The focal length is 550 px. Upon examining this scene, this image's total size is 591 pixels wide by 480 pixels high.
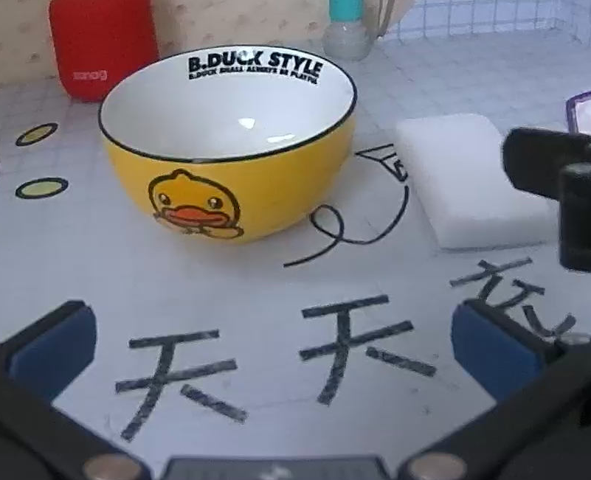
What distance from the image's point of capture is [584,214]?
92 mm

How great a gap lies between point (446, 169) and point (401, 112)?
9.7 centimetres

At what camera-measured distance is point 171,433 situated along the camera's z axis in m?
0.18

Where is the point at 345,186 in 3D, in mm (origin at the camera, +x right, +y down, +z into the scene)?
(27, -28, 292)

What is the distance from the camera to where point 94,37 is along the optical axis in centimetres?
34.3

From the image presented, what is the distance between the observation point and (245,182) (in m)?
0.20

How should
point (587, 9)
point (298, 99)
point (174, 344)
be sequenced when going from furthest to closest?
point (587, 9), point (298, 99), point (174, 344)

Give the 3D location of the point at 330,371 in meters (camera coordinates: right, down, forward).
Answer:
(0.013, 0.050, 0.204)

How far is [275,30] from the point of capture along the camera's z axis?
446 millimetres

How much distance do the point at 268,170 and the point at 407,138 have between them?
0.397ft

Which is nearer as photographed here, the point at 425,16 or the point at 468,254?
the point at 468,254

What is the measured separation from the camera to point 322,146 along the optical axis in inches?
8.24

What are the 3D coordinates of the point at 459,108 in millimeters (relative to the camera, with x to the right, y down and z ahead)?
(112, -87, 355)

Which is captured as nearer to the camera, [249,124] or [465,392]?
[465,392]

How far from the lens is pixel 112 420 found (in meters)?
0.19

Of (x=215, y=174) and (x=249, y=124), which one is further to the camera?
(x=249, y=124)

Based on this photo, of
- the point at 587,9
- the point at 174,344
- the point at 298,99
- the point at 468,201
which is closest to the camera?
the point at 174,344

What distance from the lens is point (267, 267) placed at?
0.25 meters

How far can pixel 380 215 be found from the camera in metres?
0.27

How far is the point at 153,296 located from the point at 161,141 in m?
0.08

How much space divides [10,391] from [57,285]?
0.574 feet

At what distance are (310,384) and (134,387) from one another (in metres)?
0.07

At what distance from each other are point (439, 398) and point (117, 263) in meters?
0.15
